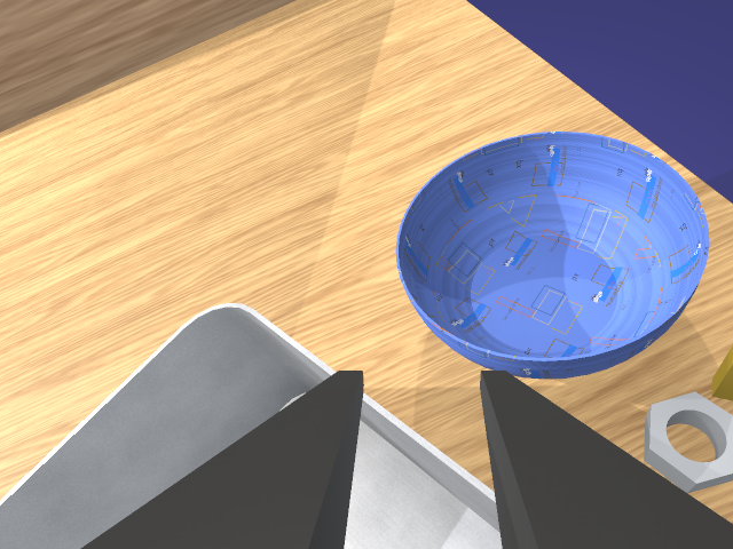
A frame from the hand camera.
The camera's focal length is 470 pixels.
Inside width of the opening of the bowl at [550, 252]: 13.5 cm
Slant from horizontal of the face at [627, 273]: 36 deg
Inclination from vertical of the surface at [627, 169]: 9 deg
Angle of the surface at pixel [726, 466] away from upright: 90 deg
